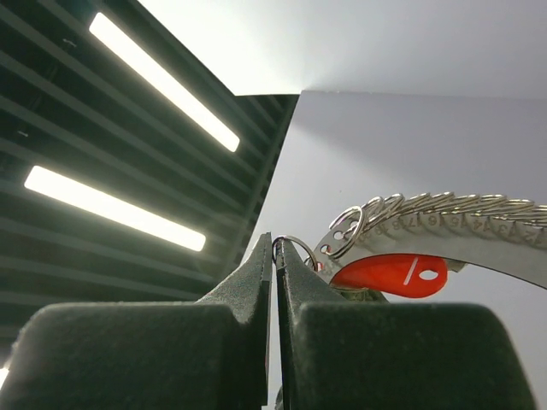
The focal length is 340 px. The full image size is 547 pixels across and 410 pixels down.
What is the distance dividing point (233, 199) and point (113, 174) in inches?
36.25

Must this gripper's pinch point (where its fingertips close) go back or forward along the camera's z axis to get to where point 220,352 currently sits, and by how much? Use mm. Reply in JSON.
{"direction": "back", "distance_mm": 116}

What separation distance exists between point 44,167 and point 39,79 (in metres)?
0.366

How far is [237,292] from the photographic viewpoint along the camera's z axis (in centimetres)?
8.5

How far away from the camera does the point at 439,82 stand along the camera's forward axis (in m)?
0.764

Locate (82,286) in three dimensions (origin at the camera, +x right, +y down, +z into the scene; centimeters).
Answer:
(-100.8, 39.5, 170.1)

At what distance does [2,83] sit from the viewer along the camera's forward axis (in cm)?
127.7

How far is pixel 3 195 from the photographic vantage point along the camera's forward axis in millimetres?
1361

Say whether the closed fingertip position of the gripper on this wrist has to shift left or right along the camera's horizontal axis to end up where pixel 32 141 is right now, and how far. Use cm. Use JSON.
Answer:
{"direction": "left", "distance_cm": 103.3}

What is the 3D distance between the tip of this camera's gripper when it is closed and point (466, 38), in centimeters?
68.0

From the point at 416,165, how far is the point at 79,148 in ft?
4.817

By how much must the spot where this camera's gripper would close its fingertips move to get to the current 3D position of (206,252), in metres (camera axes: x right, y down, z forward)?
(-0.507, 0.283, 2.190)

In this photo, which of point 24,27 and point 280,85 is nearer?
point 280,85

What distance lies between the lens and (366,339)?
0.106 feet

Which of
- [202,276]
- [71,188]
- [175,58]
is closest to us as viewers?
[71,188]

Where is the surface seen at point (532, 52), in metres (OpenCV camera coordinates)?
(0.465, -0.289, 0.609)

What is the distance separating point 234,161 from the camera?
2377 millimetres

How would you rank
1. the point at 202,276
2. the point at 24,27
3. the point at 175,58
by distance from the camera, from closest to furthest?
the point at 24,27
the point at 175,58
the point at 202,276

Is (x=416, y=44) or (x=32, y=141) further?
(x=32, y=141)

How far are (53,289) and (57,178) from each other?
0.549 m

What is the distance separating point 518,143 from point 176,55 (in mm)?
1758

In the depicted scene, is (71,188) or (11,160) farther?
(71,188)

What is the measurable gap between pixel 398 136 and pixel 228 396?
2.860 ft

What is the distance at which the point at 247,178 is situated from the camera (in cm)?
252.4

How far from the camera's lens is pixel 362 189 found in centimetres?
83.9

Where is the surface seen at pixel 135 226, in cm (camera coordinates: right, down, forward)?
(-78.5, 9.4, 182.4)

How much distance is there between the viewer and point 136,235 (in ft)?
6.173
